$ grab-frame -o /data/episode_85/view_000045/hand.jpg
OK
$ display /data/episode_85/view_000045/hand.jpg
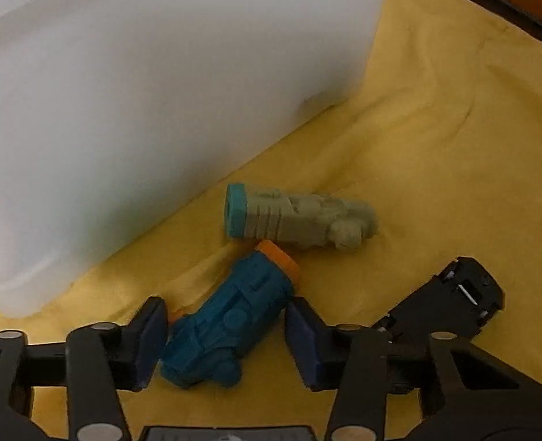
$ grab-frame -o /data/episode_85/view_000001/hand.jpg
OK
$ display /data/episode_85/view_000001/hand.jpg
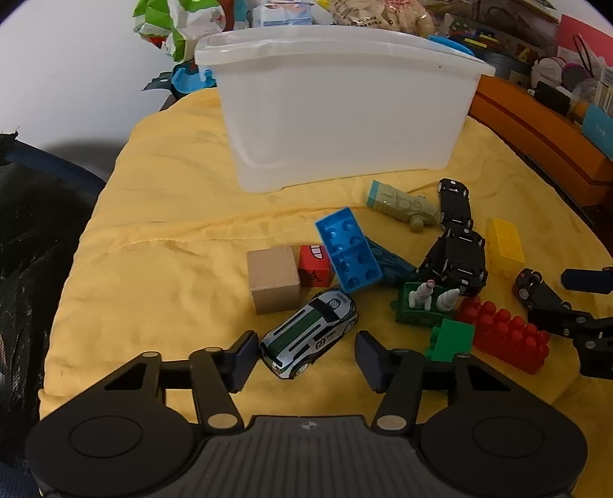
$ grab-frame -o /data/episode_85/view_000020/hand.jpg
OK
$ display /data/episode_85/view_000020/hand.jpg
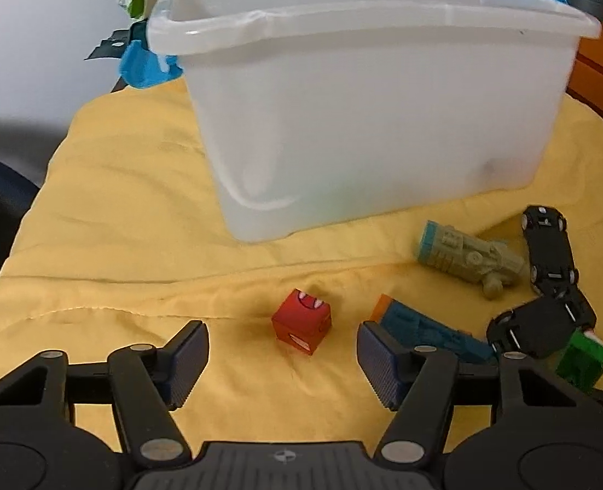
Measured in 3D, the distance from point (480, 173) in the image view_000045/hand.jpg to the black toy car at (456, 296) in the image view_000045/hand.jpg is 82 millimetres.
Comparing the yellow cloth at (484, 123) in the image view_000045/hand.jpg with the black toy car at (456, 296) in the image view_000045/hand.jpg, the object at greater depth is the yellow cloth.
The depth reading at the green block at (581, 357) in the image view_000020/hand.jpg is 141 millimetres.
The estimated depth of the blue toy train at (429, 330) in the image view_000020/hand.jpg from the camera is 181 millimetres.
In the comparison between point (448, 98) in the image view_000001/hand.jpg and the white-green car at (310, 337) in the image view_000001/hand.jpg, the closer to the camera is the white-green car at (310, 337) in the image view_000001/hand.jpg.
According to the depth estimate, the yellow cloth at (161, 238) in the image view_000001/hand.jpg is 219 millimetres from the camera.
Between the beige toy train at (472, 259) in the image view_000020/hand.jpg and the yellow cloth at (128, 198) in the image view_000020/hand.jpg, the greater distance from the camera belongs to the yellow cloth.
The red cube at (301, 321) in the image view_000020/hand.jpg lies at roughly 190 millimetres from the camera.
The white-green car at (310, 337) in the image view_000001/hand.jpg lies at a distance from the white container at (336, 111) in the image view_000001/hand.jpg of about 176 millimetres.
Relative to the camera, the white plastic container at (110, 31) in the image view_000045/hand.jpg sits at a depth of 103 millimetres.
